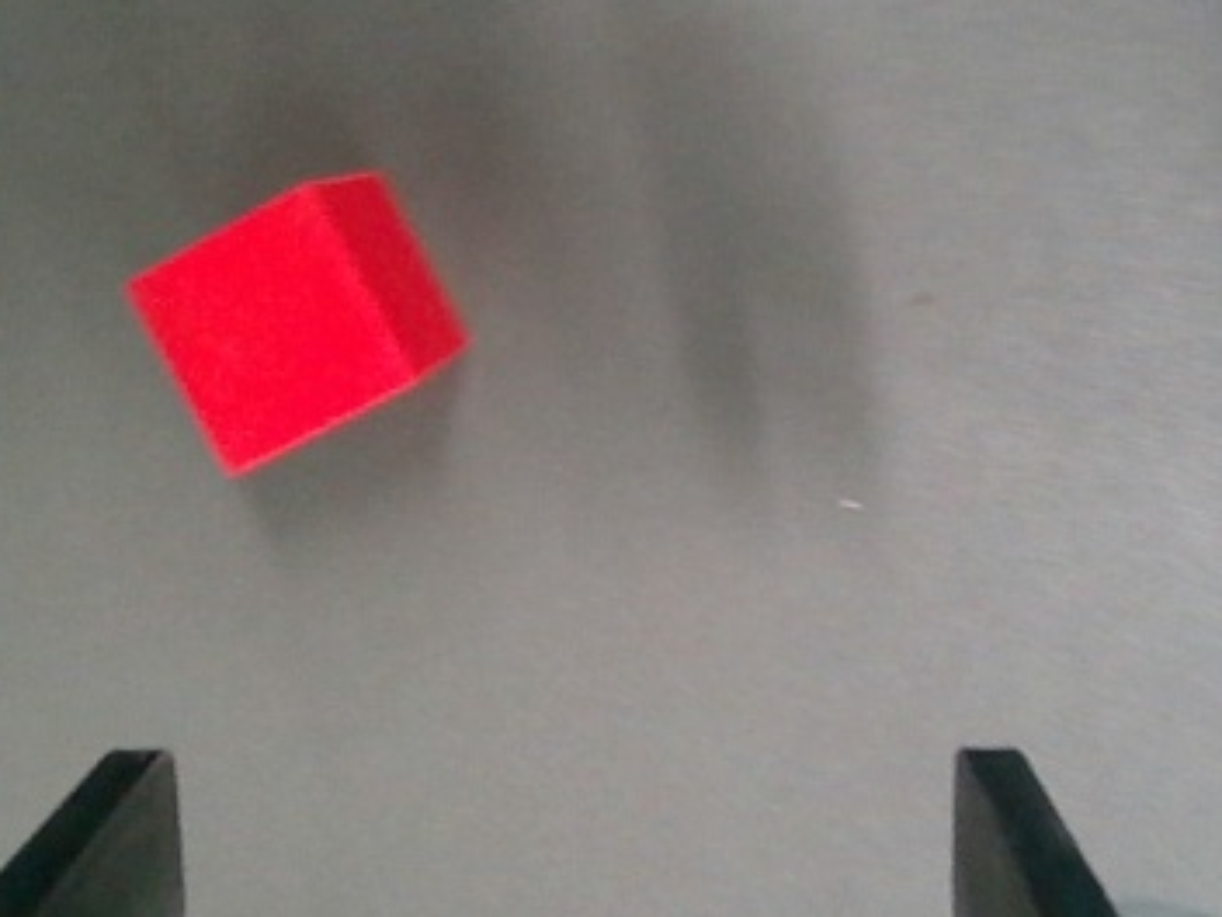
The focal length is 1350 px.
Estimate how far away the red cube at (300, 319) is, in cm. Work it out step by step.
Actual span ≈ 3.5 cm
Endpoints: (244, 217), (355, 417)
Span in pixels = √((355 - 244)² + (417 - 217)²) = 229 px
Depth = focal length · actual span / span in pixels = 1350 · 3.5 / 229 = 20.6 cm
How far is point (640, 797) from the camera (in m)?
0.258
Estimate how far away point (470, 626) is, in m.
0.255
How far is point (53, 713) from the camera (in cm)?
26.6
